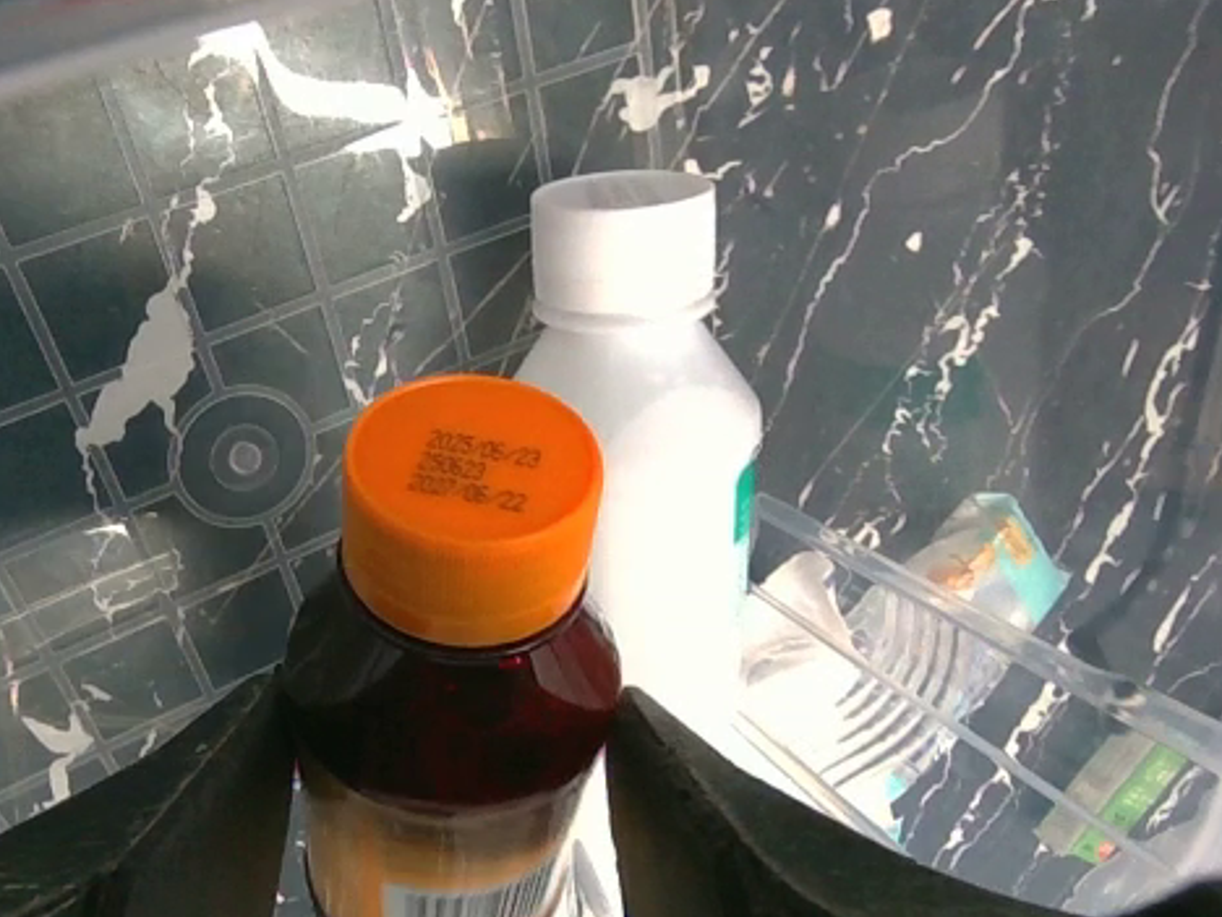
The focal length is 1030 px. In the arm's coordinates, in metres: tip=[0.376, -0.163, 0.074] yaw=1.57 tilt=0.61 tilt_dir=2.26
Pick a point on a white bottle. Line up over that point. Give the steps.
White bottle: at (641, 440)
Where the gripper would land: (446, 706)
Error right in the image ≈ 0.044 m
Error up in the image ≈ 0.028 m
Image right, in the arm's axes = (cos(yaw), sin(yaw)) = (cos(1.57), sin(1.57)) = (0.001, 1.000)
Image up, in the arm's axes = (-sin(yaw), cos(yaw)) = (-1.000, 0.001)
Move = error right × image right + error up × image up = 0.044 × (0.001, 1.000) + 0.028 × (-1.000, 0.001) = (-0.028, 0.044) m
Goal = tip + move = (0.376, -0.163) + (-0.028, 0.044) = (0.348, -0.119) m
Length of the move = √((-0.028)² + 0.044²) = 0.052 m
Lined up before moving (within 0.02 m)? 0.052 ≥ 0.02, so no
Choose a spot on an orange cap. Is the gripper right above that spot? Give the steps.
Orange cap: at (473, 523)
Where the gripper would land: (446, 706)
Error right in the image ≈ -0.010 m (measured parallel to the ground, though from here the point appears right of the landing spot)
Error up in the image ≈ 0.043 m
Image right, in the arm's axes = (cos(yaw), sin(yaw)) = (cos(1.57), sin(1.57)) = (0.001, 1.000)
Image up, in the arm's axes = (-sin(yaw), cos(yaw)) = (-1.000, 0.001)
Move = error right × image right + error up × image up = -0.010 × (0.001, 1.000) + 0.043 × (-1.000, 0.001) = (-0.043, -0.010) m
Goal = tip + move = (0.376, -0.163) + (-0.043, -0.010) = (0.333, -0.173) m
Length of the move = √((-0.043)² + (-0.010)²) = 0.044 m
Lined up (within 0.02 m)? 0.044 ≥ 0.02, so no
